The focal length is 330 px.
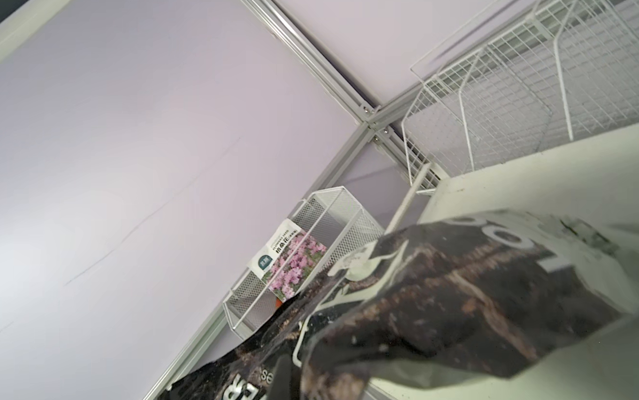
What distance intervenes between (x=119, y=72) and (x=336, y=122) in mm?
436

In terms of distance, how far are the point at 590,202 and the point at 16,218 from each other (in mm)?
723

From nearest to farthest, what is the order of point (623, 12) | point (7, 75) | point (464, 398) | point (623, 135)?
point (464, 398) < point (623, 135) < point (623, 12) < point (7, 75)

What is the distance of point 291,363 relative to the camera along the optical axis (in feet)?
0.298

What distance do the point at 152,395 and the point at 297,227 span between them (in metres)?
0.359

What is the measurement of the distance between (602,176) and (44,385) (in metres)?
0.732

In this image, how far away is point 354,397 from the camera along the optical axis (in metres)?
0.074

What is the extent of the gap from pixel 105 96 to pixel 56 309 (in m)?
0.353

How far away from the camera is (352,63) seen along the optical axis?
0.669 meters

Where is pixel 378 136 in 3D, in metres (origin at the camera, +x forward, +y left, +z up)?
(0.714, -0.124, 0.129)

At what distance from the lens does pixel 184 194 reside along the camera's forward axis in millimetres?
593

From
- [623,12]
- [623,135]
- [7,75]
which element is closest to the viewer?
[623,135]

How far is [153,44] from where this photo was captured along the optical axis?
0.601m

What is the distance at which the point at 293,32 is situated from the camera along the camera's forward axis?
0.672 metres

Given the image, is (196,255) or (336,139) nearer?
(196,255)

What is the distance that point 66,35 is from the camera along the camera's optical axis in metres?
0.553

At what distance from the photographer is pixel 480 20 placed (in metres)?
0.433

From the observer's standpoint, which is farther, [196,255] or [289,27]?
[289,27]

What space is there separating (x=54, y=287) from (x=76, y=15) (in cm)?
45.7

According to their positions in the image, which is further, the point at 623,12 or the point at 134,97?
the point at 134,97

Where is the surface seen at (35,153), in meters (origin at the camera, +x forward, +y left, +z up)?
(0.520, 0.490, 0.074)

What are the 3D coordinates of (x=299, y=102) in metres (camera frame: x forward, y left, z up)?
(0.689, 0.044, 0.195)

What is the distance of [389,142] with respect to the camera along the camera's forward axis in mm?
717
